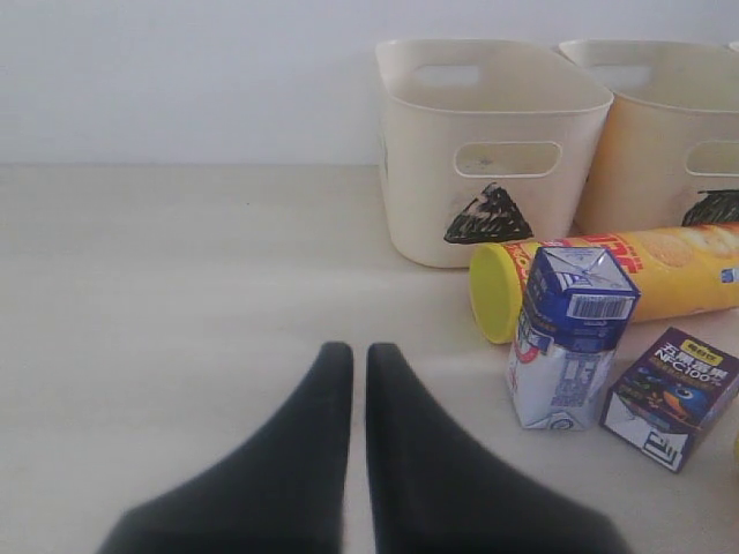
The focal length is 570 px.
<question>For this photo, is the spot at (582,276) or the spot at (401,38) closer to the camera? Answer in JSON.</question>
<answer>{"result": "spot at (582,276)"}</answer>
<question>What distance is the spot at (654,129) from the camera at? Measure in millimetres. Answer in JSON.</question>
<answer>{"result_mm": 442}</answer>
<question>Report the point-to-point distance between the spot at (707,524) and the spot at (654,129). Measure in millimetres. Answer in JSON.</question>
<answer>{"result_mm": 279}</answer>
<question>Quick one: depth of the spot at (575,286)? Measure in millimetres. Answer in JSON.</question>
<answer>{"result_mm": 299}</answer>
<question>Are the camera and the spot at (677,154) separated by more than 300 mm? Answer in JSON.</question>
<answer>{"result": true}</answer>
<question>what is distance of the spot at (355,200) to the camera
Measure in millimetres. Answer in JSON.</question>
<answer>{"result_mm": 613}</answer>
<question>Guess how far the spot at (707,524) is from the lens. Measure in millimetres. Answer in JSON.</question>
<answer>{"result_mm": 302}</answer>
